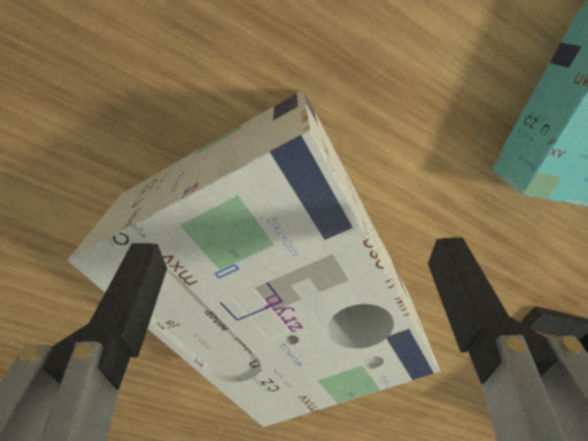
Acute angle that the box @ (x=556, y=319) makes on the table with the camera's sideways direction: 17 degrees
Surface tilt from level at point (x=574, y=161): 0 degrees
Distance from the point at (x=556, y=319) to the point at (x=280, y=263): 24.6cm
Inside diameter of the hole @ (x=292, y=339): 0.8cm
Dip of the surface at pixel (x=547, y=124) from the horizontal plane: 90 degrees
